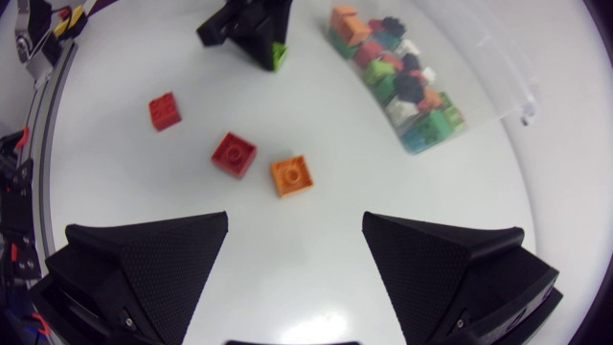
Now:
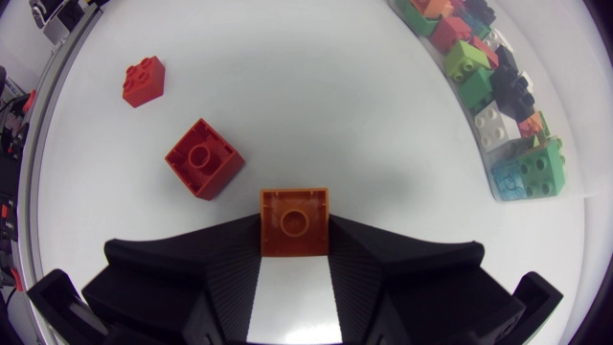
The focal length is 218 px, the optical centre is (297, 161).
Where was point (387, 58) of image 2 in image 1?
[325, 80]
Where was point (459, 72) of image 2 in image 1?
[373, 81]
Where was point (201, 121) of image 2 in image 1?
[230, 132]
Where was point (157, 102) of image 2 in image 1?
[180, 125]
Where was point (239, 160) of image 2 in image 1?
[256, 152]
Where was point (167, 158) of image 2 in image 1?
[212, 157]
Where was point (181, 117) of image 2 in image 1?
[204, 133]
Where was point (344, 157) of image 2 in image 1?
[310, 143]
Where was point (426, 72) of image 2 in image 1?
[352, 84]
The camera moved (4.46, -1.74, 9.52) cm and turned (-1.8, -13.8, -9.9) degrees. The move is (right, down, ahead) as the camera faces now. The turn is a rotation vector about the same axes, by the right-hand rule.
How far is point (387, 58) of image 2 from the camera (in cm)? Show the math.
Match in image 1: (325, 80)
Lens distortion: too large to triangulate
Depth by eye ≈ 15.2 cm
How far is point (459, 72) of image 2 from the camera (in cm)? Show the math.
Match in image 1: (373, 81)
Lens distortion: too large to triangulate
Depth by eye ≈ 12.6 cm
